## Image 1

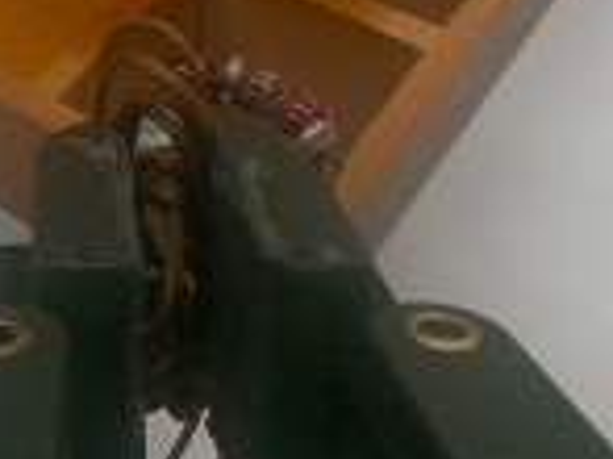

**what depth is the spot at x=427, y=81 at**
19.0 centimeters

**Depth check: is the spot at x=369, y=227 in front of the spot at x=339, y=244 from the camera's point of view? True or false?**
false

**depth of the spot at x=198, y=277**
10.1 centimeters

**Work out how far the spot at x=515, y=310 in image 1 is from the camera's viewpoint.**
22.3 centimeters

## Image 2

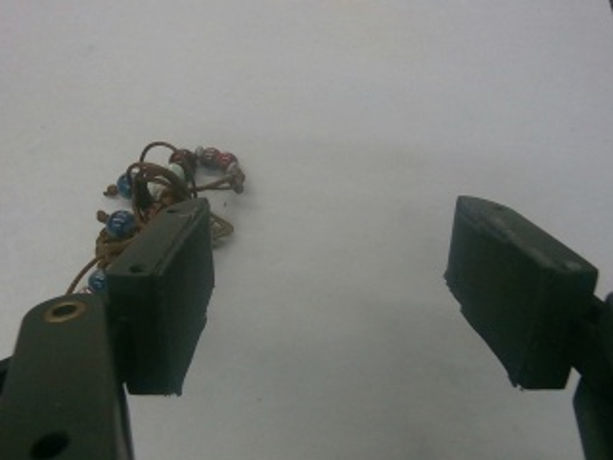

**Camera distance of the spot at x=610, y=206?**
14.8 centimeters

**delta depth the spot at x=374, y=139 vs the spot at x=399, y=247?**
2.4 centimeters

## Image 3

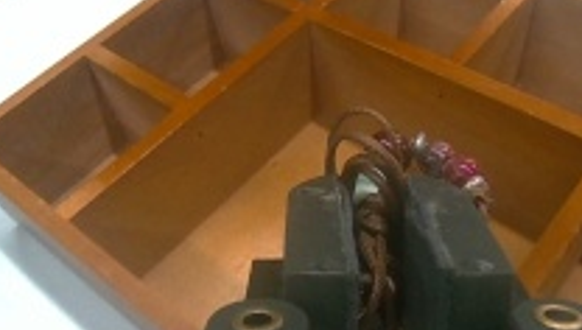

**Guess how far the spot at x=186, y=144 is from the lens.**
22.0 centimeters

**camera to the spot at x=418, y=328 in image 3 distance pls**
8.8 centimeters

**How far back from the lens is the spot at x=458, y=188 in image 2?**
15.3 centimeters

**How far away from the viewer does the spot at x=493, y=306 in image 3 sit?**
7.6 centimeters

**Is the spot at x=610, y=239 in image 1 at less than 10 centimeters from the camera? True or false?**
false

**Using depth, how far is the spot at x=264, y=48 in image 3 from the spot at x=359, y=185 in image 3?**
12.7 centimeters

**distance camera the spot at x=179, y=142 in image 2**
16.8 centimeters

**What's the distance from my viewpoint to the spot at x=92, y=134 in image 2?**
17.1 centimeters

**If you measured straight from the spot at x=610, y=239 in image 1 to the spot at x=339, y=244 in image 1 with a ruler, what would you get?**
16.8 centimeters

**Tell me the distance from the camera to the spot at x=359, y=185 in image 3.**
11.8 centimeters

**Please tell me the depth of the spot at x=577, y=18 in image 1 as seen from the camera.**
27.9 centimeters

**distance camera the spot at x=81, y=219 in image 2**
15.1 centimeters

